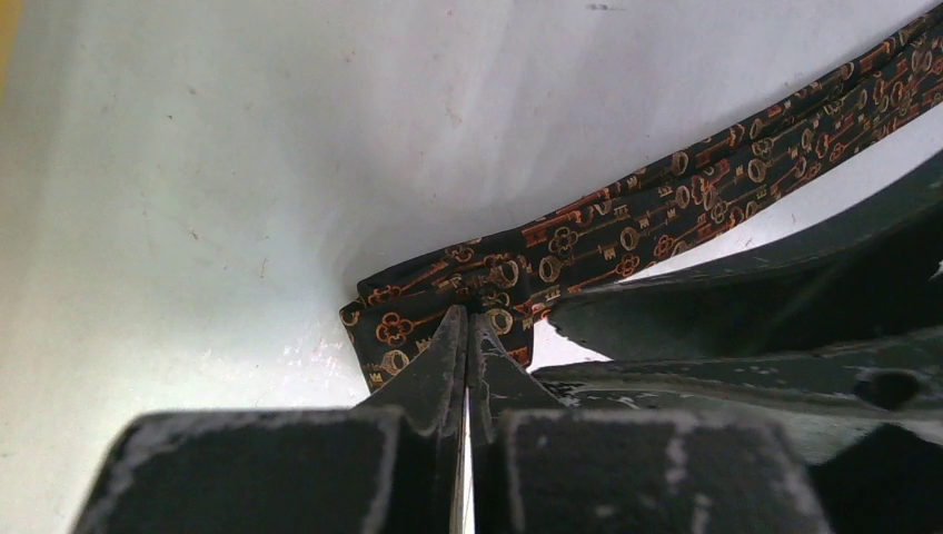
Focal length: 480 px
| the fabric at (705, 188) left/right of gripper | right |
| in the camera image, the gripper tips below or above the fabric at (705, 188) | below |
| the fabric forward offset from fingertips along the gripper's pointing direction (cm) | 7 |
